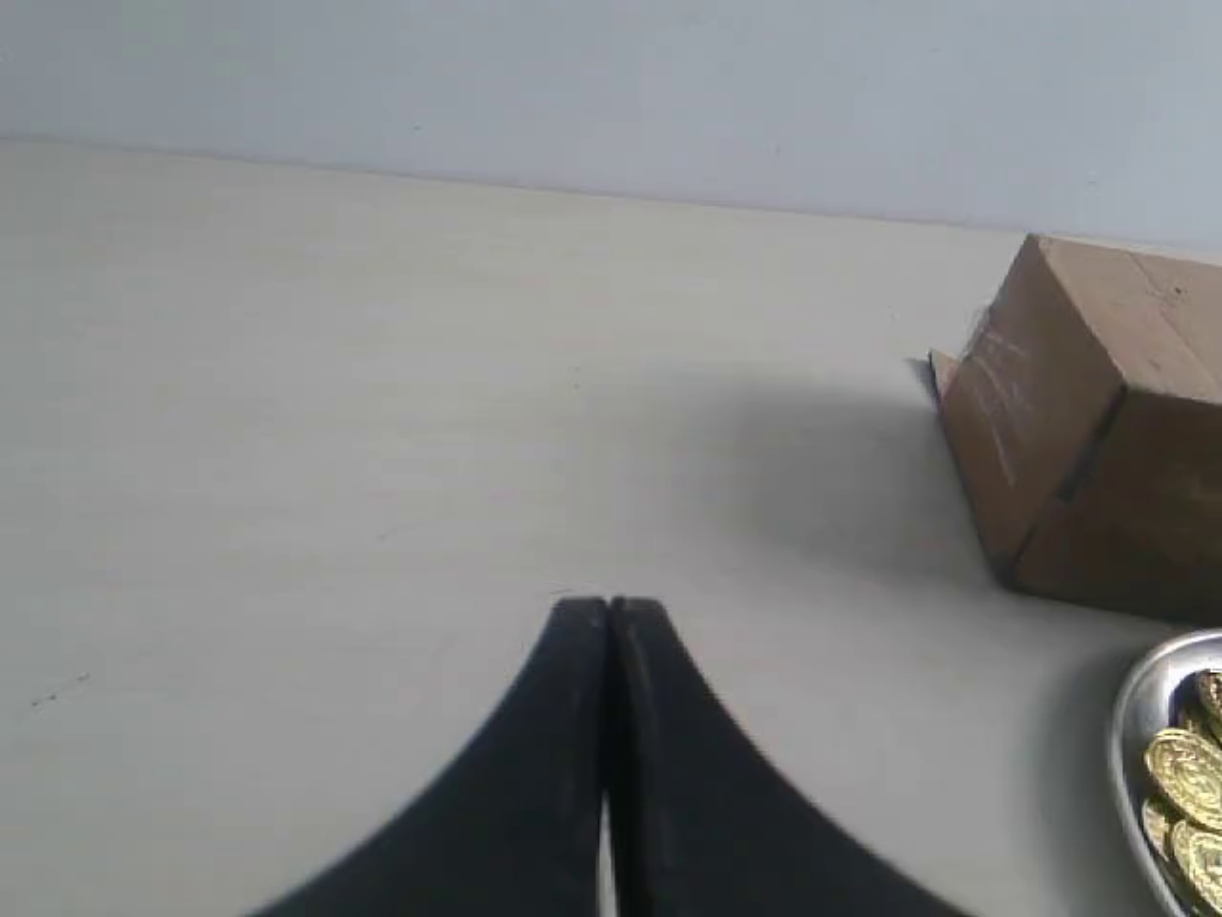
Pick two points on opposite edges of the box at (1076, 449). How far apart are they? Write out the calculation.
True size: about 16.6 cm
Opposite edges: (1076, 243), (1076, 602)
Size in pixels = 602 - 243 = 359 px
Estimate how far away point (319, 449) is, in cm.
41.4
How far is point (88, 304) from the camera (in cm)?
48.1
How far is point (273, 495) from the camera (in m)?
0.387
